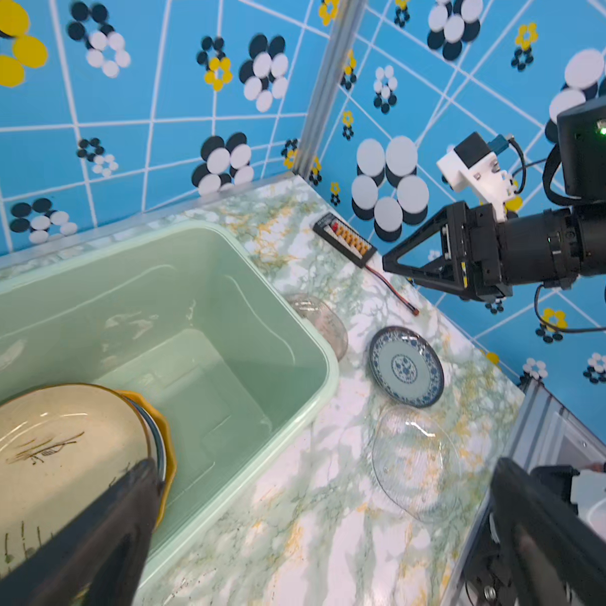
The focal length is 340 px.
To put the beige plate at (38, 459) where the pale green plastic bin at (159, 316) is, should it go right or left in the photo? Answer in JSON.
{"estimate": "right"}

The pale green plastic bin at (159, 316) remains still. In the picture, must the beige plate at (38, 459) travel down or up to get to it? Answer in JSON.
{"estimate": "up"}

